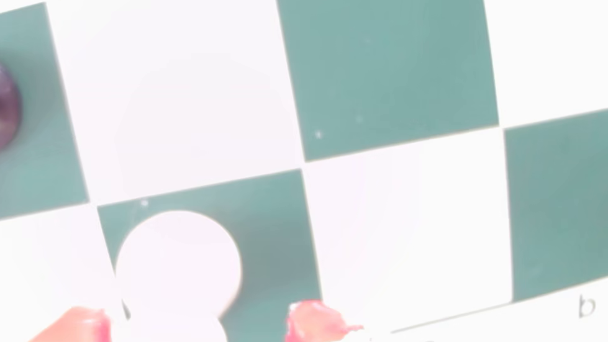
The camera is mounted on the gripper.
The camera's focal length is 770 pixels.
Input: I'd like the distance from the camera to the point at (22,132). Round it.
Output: Somewhere near 13 cm.
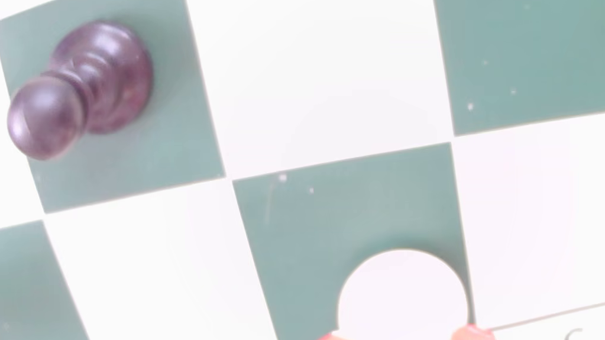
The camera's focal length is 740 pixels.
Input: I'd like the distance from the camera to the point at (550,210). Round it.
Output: Somewhere near 12 cm.
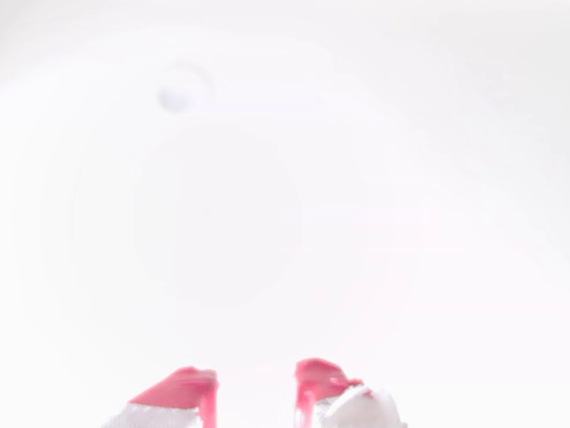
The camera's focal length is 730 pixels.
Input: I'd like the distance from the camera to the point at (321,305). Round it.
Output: Somewhere near 24 cm.
